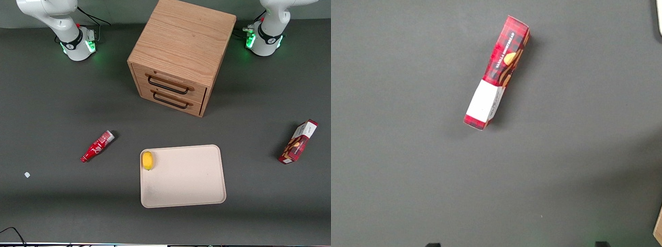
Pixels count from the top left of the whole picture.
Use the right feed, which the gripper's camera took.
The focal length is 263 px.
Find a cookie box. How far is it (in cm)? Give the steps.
Position in the image: (496, 72)
Edges: (474, 127), (520, 21)
Apparent span = sqrt((520 - 474)^2 + (127 - 21)^2) = 116 px
True span: about 21.2 cm
Depth = focal length * true span / apparent span = 263 * 21.2 / 116 = 48.1 cm
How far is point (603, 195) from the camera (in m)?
0.673
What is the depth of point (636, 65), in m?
0.576
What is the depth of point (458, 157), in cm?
63.7
